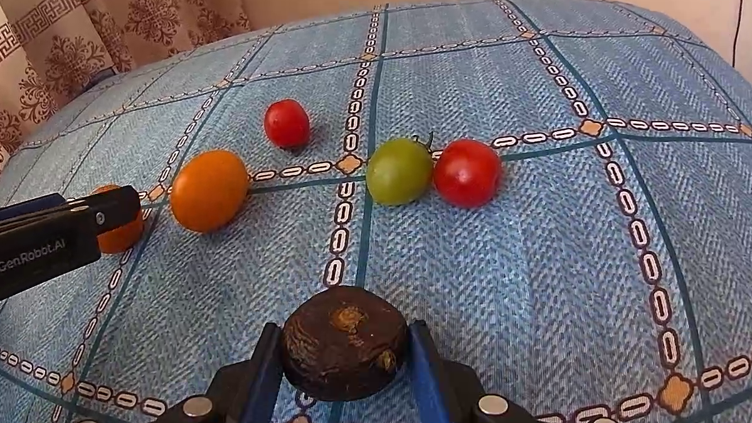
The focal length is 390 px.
The red tomato at (468, 169) is not as close as the big orange at (211, 186) to which side edge of the photo, right or left? Answer in JSON.
=> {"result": "left"}
Because of the blue checked cloth at (653, 271), which side of the frame is the risky lane, left or right? Answer in JSON.
=> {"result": "right"}
With y measured downward from the top of the image, whose center has the higher y number, the dark fruit at (343, 339) or the small green fruit at (399, 169)? Answer in JSON.
=> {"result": "the dark fruit"}
If the robot finishes with the small green fruit at (399, 169) and moves on to the big orange at (211, 186), is its sideways motion in the image to the right or left? Answer in JSON.
=> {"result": "left"}
